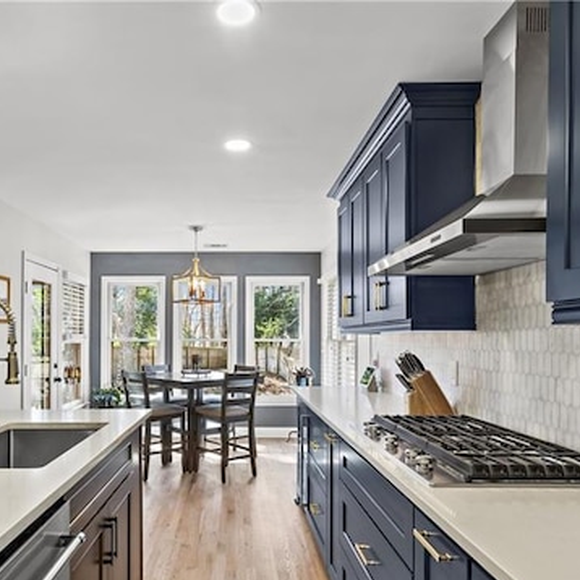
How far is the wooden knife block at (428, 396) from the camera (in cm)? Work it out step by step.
Opposite edges: (408, 409), (453, 409)
Real size: about 22.5 cm
Size in the image = 453 - 408 = 45 px
Focal length: about 580 px
Depth = focal length * real size / size in the image = 580 * 22.5 / 45 = 290.0 cm
